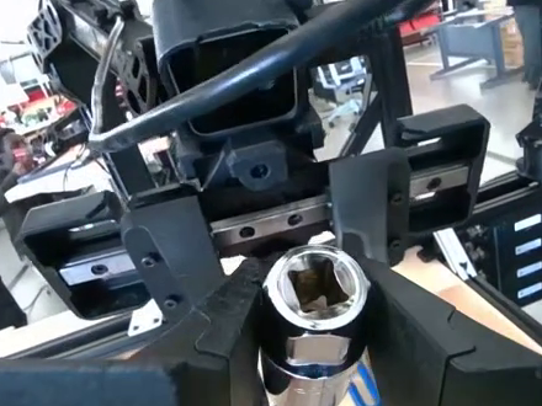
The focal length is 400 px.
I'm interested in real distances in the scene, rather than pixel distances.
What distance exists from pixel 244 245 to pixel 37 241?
78 mm

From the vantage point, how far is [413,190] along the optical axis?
0.165m

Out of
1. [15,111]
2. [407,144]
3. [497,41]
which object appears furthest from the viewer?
[15,111]

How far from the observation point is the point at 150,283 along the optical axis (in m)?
0.150

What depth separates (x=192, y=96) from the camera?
4.60 inches

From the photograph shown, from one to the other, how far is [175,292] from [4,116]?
212.72 inches

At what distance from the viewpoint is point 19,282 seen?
3158mm

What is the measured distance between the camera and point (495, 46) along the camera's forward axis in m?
3.864

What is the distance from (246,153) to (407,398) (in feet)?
0.319

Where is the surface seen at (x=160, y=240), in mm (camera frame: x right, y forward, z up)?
(-38, 140, -13)

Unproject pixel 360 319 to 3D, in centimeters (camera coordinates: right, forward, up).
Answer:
(1.9, 8.3, -2.4)

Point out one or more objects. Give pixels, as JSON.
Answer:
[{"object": "silver socket", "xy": [309, 310]}]

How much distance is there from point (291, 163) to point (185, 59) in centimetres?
5.3

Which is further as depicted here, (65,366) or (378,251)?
(378,251)

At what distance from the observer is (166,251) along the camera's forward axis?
14.1cm

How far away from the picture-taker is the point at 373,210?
143 mm

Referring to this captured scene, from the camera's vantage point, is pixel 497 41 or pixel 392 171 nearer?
pixel 392 171

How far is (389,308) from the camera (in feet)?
0.258
